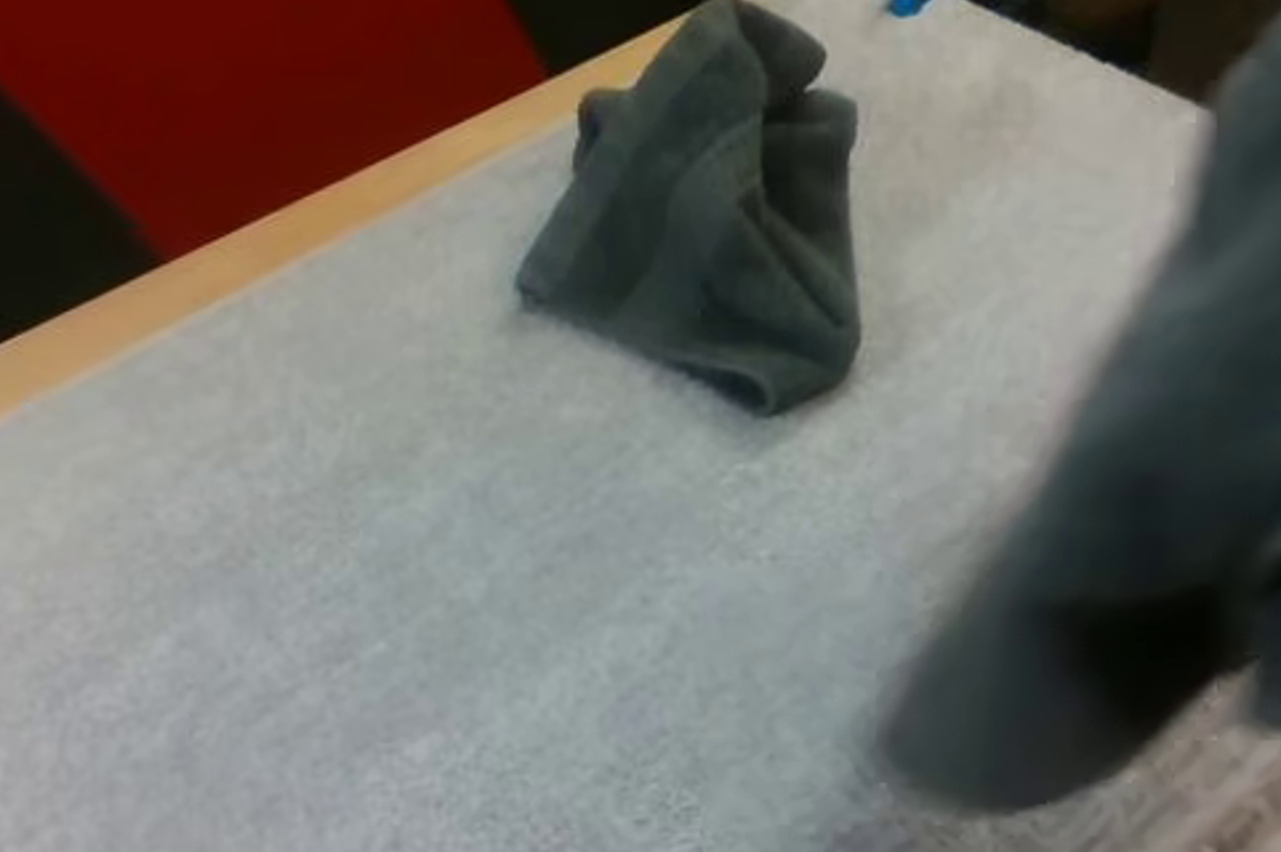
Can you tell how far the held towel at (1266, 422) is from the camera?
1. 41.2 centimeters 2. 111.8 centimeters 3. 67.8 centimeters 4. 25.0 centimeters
4.
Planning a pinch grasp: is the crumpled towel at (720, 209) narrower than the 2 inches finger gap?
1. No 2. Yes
1.
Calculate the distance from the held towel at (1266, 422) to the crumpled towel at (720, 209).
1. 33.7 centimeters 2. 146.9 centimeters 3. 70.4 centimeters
1.
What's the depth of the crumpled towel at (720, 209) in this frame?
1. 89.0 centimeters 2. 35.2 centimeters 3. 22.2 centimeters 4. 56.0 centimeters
4.
